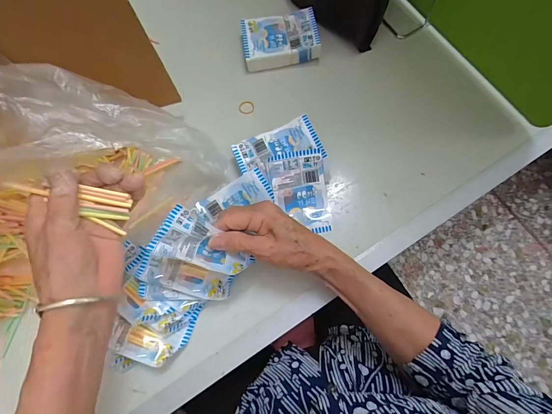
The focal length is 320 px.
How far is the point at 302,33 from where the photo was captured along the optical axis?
0.45 metres

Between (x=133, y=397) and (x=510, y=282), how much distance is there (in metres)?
1.10

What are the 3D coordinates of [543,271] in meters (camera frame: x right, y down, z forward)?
(0.851, 0.205, 1.019)

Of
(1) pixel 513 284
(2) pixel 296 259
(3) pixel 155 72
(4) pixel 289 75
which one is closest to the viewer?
(2) pixel 296 259

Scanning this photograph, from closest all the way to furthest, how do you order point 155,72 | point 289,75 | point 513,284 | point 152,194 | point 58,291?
point 58,291 < point 155,72 < point 152,194 < point 289,75 < point 513,284

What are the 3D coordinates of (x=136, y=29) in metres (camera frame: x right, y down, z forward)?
(-0.136, -0.174, 0.313)

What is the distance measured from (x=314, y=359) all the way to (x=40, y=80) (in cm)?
41.7

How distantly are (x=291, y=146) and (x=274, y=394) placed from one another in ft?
1.03

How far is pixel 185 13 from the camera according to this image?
501 mm

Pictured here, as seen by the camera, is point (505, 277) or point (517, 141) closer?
point (517, 141)

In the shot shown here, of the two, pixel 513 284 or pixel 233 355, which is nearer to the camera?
pixel 233 355

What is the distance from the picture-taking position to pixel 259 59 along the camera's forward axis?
0.45 metres

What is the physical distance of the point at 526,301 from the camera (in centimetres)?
99.3

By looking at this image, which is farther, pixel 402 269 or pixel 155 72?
pixel 402 269

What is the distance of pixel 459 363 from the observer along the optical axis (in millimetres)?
312

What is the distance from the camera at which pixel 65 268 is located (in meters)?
0.23

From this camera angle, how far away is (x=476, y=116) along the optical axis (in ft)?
1.40

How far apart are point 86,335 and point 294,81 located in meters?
0.39

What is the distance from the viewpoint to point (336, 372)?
1.244 feet

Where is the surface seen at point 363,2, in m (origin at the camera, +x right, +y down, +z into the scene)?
(0.115, -0.269, 0.422)

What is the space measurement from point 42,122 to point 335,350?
0.40 meters

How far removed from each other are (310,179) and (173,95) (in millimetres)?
203

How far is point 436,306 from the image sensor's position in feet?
3.15
